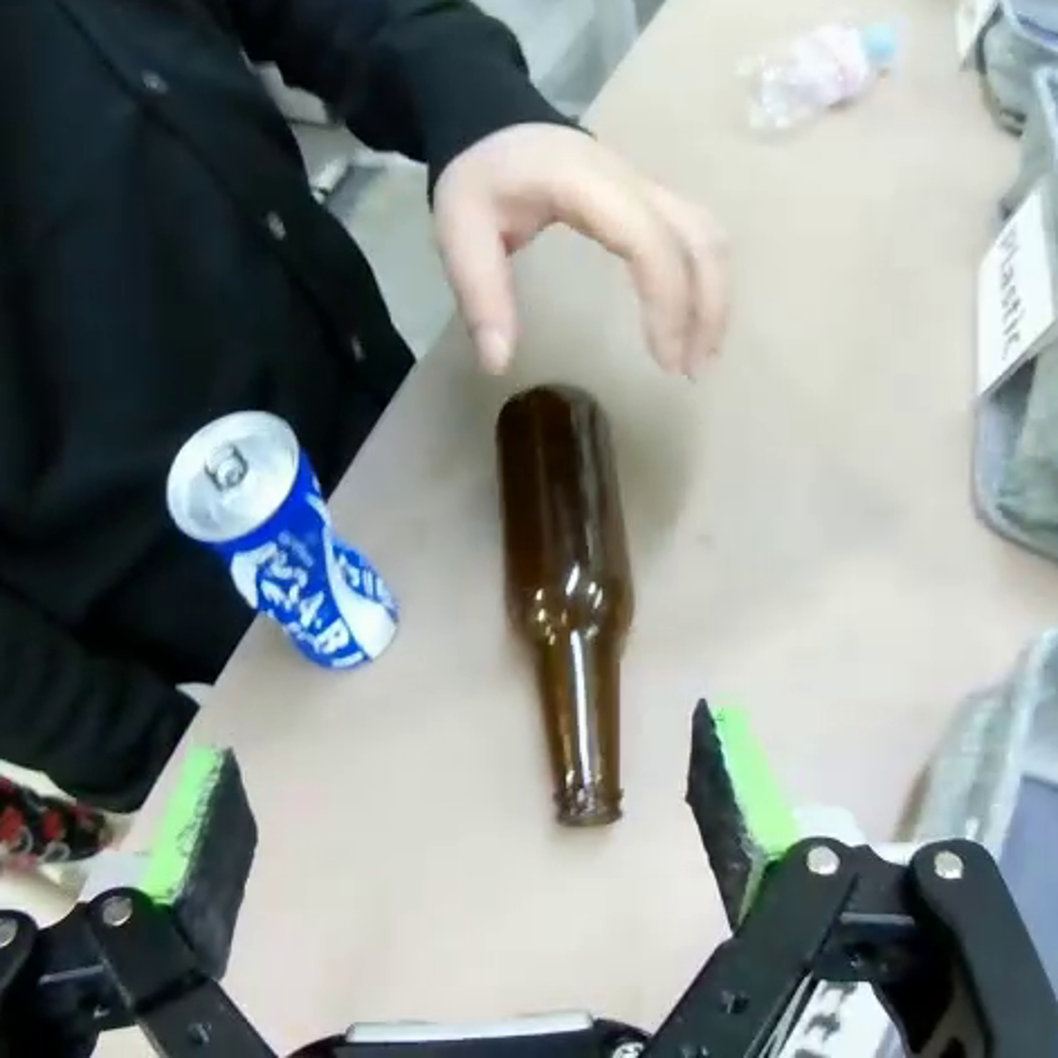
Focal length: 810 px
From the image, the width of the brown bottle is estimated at 5.0 cm.
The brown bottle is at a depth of 32.2 cm.
